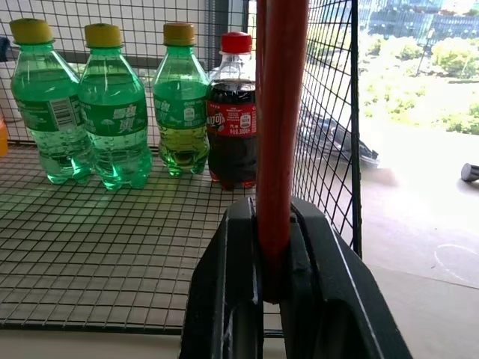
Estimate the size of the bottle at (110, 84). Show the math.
Actual size: about 15.7 cm
Opposite edges: (104, 24), (122, 185)
Size in pixels = sqrt((122 - 104)^2 + (185 - 24)^2) = 162 px
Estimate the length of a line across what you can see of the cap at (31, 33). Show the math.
Actual size: about 2.0 cm
Opposite edges: (30, 19), (32, 43)
Size in pixels = sqrt((32 - 30)^2 + (43 - 19)^2) = 24 px
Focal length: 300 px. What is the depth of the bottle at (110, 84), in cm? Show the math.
Distance = focal length * actual size / size in pixels = 300 * 15.7 / 162 = 29.1 cm
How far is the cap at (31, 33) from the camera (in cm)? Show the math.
Distance = focal length * actual size / size in pixels = 300 * 2.0 / 24 = 25.0 cm
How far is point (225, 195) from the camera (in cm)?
32.7
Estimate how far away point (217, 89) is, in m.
0.29
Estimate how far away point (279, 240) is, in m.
0.07
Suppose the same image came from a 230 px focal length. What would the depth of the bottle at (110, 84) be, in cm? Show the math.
Distance = focal length * actual size / size in pixels = 230 * 15.7 / 162 = 22.3 cm
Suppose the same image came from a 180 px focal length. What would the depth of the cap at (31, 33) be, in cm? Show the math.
Distance = focal length * actual size / size in pixels = 180 * 2.0 / 24 = 15.0 cm
